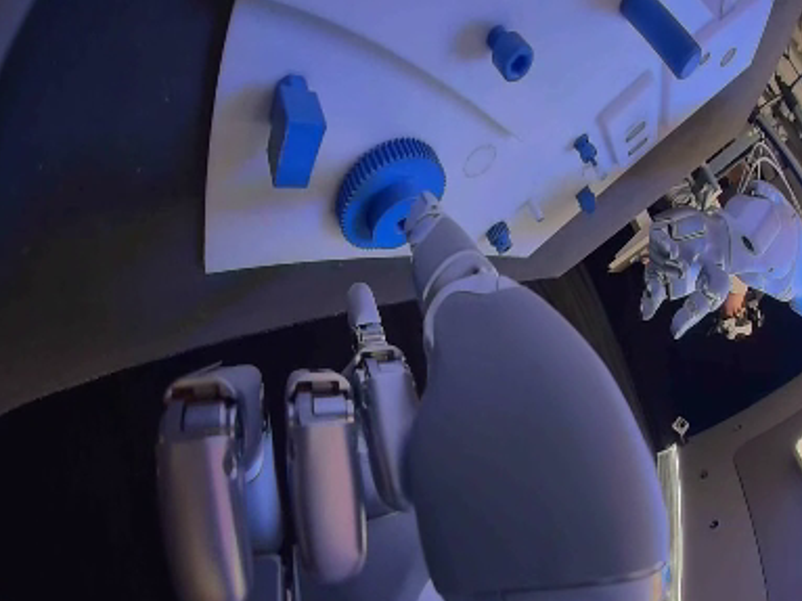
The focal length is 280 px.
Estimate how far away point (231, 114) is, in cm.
6.8
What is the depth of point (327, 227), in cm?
14.5
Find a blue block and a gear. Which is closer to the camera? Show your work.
Blue block: pixel (294, 130), depth ≈ 6.5 cm
Gear: pixel (386, 189), depth ≈ 12.5 cm
Comparison: 6.5 < 12.5
Closer to the camera: blue block
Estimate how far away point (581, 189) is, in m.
0.273
